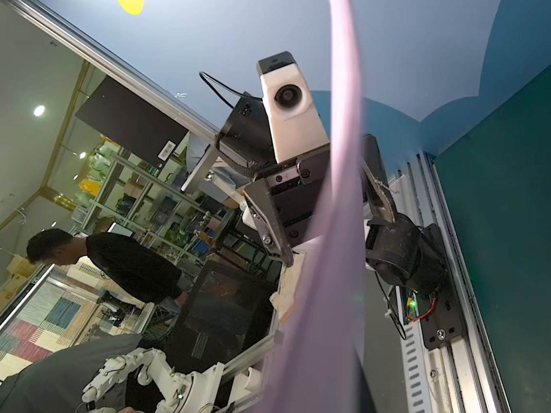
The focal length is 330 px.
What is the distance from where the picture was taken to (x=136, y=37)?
694mm

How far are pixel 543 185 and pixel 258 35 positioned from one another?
1.827 feet

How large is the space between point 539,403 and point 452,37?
1.788ft

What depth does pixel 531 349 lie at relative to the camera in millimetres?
362

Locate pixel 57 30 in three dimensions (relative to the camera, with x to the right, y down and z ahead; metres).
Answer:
(-0.430, -0.332, 0.695)

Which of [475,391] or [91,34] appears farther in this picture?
[91,34]

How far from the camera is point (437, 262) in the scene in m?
0.500

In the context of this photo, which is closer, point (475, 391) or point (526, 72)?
point (475, 391)

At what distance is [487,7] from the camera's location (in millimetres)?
506

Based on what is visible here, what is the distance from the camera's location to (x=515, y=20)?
0.504 m

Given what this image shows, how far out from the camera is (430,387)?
0.453 meters

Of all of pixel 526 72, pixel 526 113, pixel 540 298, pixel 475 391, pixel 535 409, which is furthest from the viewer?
pixel 526 72

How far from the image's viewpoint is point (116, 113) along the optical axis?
87.6 centimetres

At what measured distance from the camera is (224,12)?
24.45 inches

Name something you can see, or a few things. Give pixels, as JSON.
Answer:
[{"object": "pink envelope", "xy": [342, 153]}]

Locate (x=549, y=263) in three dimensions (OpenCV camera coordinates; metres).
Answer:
(0.353, 0.070, 0.380)

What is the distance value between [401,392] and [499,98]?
1.785 ft

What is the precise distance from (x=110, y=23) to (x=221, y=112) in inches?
10.48
